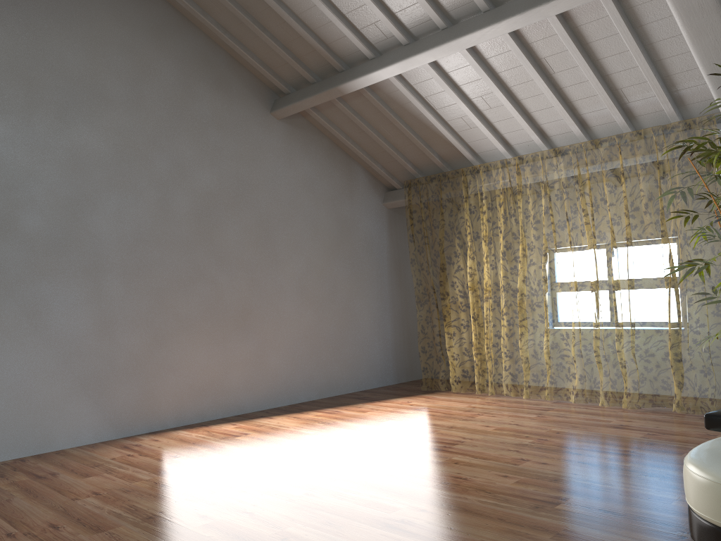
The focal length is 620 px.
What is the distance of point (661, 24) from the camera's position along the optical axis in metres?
4.81

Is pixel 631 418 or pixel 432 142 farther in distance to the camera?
pixel 432 142

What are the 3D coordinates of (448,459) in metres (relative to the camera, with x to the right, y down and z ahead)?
(0.60, 1.30, 4.31)

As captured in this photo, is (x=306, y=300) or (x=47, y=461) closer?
(x=47, y=461)

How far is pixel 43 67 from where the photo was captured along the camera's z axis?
17.3 ft

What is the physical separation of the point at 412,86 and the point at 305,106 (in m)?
1.17

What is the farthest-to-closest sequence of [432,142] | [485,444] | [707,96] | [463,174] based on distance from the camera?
[463,174] → [432,142] → [707,96] → [485,444]

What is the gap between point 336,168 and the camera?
766 centimetres

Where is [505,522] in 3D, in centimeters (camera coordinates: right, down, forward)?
(72, 124, 309)

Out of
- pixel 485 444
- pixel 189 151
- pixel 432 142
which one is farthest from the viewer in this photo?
pixel 432 142

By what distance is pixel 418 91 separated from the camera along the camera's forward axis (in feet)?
20.8

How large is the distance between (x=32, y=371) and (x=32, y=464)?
29.7 inches

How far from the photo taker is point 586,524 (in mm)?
3010

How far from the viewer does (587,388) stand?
13887 millimetres

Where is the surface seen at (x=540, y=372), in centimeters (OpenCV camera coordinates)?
(433, 245, 1503)

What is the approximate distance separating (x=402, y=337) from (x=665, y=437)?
4061 millimetres

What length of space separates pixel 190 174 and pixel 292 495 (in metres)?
3.65

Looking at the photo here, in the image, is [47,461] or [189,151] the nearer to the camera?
[47,461]

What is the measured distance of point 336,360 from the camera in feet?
24.4

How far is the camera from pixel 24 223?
5093 millimetres

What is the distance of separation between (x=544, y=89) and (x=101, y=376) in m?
4.73

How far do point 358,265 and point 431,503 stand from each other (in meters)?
4.61

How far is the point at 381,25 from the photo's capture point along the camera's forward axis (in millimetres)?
5641
